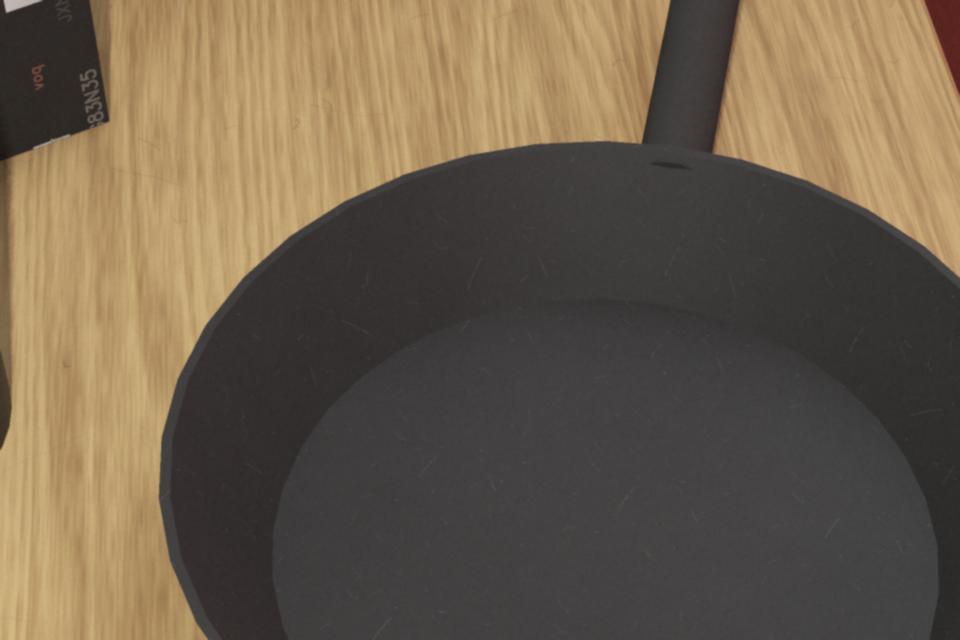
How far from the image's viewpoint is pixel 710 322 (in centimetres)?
69.1

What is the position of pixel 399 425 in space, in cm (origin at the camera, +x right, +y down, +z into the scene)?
(-2.4, 3.1, 66.4)

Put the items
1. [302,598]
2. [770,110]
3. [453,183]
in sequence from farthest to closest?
[770,110]
[453,183]
[302,598]

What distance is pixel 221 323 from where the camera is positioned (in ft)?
2.088

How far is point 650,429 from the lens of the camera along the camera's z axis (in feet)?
2.172

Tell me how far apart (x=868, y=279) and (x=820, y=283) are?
0.016m

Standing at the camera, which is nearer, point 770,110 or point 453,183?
point 453,183

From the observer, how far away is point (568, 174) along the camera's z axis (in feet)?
2.252

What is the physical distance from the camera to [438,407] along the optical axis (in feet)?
2.192

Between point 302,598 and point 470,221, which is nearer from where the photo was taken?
point 302,598

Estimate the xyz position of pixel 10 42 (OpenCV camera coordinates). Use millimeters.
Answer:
(-148, -88, 716)

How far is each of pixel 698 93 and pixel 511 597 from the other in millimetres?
174

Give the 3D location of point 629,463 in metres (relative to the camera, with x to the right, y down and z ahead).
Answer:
(0.043, 0.041, 0.653)

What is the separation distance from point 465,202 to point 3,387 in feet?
0.483

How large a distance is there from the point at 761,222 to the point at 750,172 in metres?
0.015

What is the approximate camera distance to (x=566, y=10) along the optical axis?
79.9 cm

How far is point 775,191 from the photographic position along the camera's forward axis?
0.676 meters

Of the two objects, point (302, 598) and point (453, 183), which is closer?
point (302, 598)

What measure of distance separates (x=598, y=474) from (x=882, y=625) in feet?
0.301

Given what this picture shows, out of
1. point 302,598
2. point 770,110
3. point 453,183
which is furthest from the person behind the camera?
point 770,110

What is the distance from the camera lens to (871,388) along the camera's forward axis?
66.6 centimetres

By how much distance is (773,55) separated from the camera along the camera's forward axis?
0.782m

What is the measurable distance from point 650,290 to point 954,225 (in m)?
0.106
